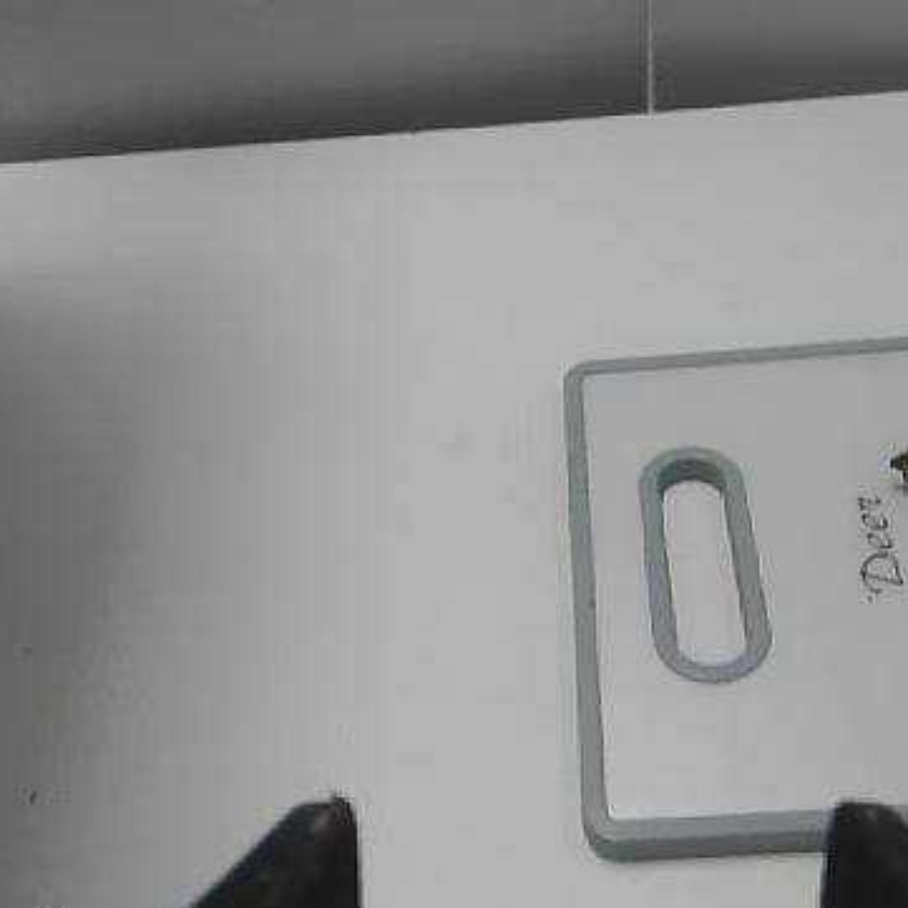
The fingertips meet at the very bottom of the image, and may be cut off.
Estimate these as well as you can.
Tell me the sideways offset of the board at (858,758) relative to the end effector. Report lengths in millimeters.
right by 89 mm
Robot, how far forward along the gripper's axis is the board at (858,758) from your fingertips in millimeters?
242 mm
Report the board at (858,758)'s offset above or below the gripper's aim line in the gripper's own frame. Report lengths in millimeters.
down by 120 mm
